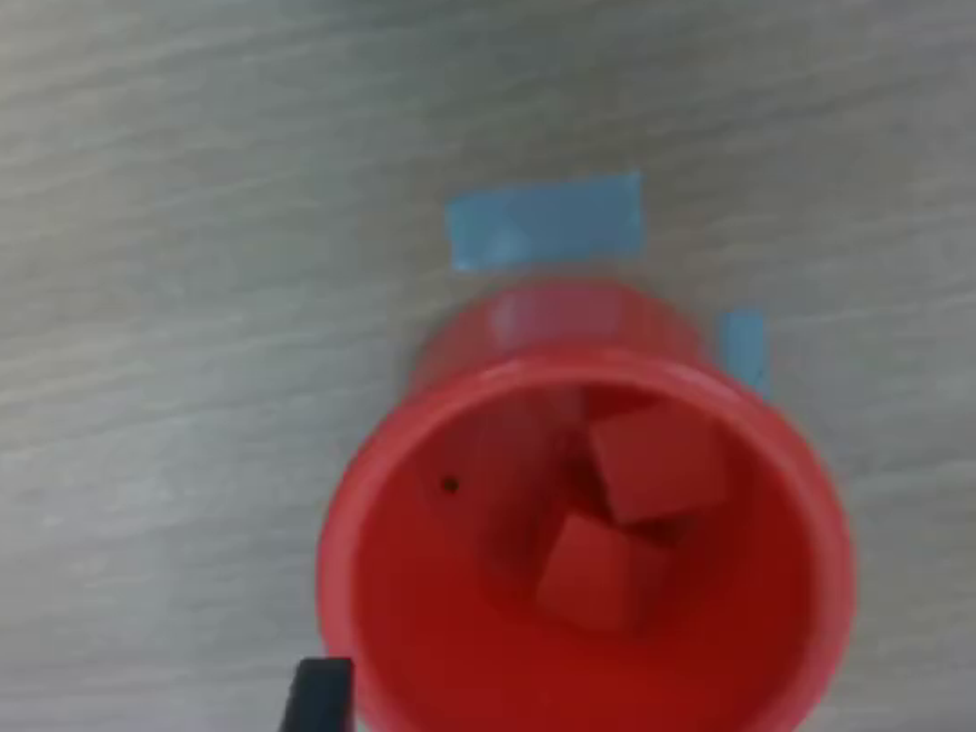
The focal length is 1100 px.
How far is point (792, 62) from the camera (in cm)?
23.7
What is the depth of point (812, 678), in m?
0.198
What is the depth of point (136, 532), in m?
0.284
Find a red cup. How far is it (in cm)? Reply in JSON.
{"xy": [441, 528], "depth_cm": 26.1}
